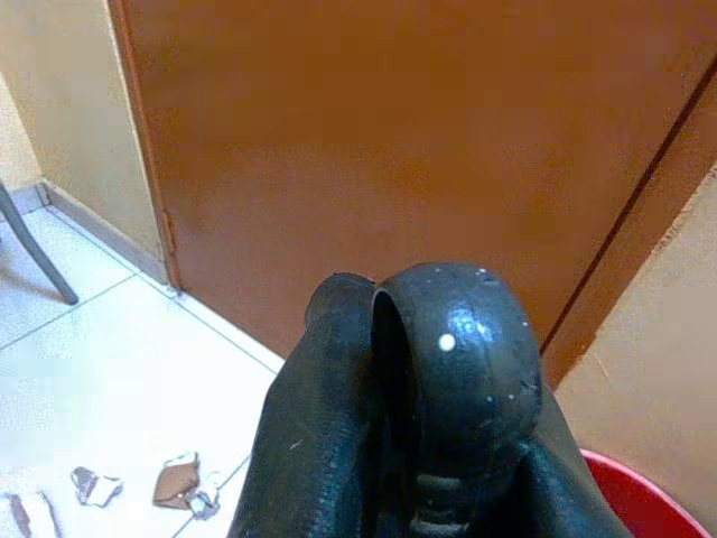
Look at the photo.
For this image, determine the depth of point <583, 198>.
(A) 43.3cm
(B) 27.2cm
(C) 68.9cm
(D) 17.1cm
(A)
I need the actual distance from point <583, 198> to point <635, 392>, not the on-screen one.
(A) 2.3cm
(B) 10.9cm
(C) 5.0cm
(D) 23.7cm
(D)
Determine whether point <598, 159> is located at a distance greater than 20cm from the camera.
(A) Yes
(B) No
(A)
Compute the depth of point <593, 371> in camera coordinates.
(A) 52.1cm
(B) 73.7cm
(A)
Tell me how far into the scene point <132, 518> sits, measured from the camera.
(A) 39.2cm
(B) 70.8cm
(B)
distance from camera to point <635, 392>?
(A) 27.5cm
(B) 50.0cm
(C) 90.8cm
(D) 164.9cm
(B)
